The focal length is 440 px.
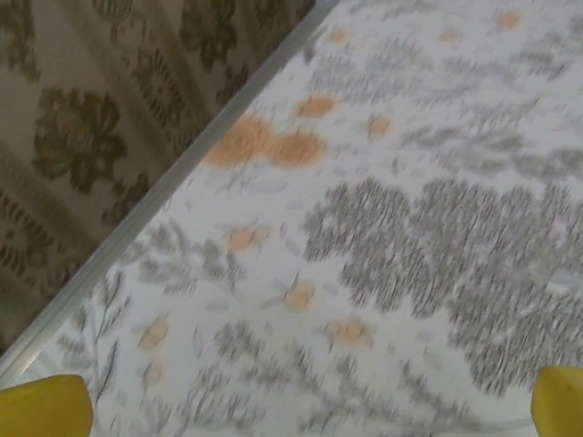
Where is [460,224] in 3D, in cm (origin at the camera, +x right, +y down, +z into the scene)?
(8.0, 0.3, 20.7)

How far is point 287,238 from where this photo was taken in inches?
8.79

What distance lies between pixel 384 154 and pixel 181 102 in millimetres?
179

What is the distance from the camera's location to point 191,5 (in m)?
0.332

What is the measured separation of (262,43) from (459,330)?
12.88 inches

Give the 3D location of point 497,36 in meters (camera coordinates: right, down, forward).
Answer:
(0.136, -0.120, 0.292)

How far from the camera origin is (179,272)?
0.734ft

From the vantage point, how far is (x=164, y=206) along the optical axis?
0.256 m

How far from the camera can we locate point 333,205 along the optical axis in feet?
0.755

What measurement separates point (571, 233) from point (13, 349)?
305 mm

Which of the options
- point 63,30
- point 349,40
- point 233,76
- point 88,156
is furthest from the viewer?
point 233,76

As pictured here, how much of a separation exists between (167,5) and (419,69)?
0.179 meters

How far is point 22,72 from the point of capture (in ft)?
0.799

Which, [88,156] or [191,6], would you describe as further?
[191,6]

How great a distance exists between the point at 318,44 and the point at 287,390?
25.1 cm

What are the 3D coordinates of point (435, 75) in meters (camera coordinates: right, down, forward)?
(0.091, -0.090, 0.280)

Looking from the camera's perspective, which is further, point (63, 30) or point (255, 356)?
point (63, 30)

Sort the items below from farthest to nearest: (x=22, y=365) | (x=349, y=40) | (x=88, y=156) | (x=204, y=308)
(x=349, y=40) > (x=88, y=156) > (x=22, y=365) > (x=204, y=308)

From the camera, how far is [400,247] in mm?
206

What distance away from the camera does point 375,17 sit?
13.28 inches

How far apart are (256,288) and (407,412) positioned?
85 millimetres

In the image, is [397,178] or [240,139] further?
[240,139]

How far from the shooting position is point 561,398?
0.082m
